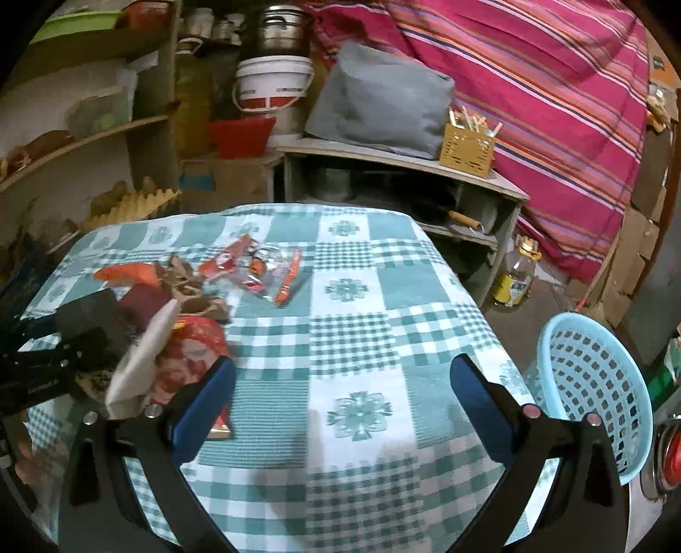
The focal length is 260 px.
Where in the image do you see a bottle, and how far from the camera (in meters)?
(517, 272), 0.940 meters

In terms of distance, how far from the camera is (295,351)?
22.8 cm

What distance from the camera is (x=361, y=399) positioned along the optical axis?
19.2cm

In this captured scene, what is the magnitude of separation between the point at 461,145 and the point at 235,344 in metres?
0.751

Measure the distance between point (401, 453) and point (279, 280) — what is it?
209 millimetres

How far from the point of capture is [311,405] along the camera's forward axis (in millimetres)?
186

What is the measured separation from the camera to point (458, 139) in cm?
62.5

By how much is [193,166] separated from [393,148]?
0.634 metres

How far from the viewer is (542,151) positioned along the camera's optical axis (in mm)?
773

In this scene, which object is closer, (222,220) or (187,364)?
(187,364)

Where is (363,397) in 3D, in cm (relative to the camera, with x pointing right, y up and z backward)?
(1.7, -9.4, -19.4)

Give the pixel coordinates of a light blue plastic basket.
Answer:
(596, 383)

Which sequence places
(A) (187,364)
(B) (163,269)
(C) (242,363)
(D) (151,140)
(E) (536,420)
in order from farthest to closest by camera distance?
1. (D) (151,140)
2. (B) (163,269)
3. (C) (242,363)
4. (A) (187,364)
5. (E) (536,420)

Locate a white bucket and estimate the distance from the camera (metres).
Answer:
(273, 84), 0.723 metres

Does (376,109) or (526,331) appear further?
(526,331)

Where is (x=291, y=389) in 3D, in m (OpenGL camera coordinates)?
(-0.041, -0.089, -0.195)

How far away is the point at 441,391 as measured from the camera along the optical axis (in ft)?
0.651

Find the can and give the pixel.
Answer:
(92, 310)

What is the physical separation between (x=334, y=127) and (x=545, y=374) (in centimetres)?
93.3

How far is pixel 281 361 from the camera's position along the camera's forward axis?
0.713 feet

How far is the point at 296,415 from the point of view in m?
0.177
